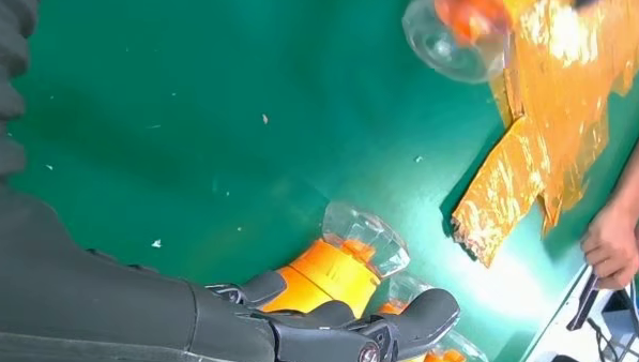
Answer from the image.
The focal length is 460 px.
The spot at pixel [51, 164] — depth?

~19.7 cm.

Where along the depth axis is the spot at pixel [90, 55], counting from the camera?

~19.3 cm.

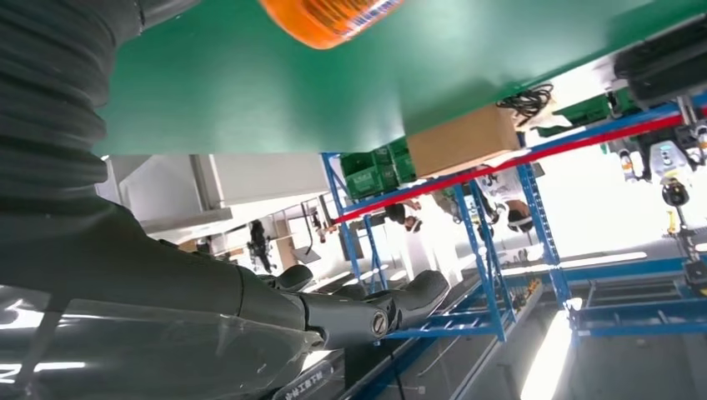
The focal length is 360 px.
The spot at pixel [644, 67] — depth?

~64.0 cm.

Where along the depth axis is the spot at pixel [442, 165], counting from the camera?

~81.4 cm.

